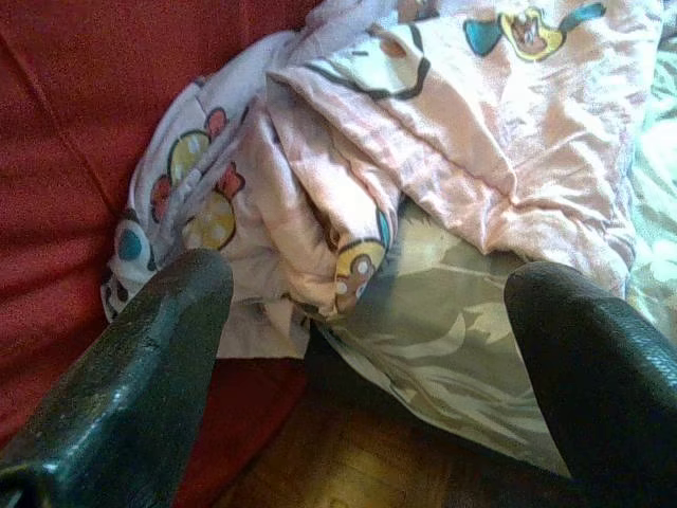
Where along the depth axis is the surface at (122, 83), counting from the camera? Answer: 0.344 m
Any idea how far the surface at (122, 83) is from the surface at (452, 262)? Answer: 0.304 m
What's the distance from my viewpoint to the surface at (370, 290)? Answer: 0.374 m
I'd like the distance from the camera to the surface at (28, 398). Answer: 0.362 m
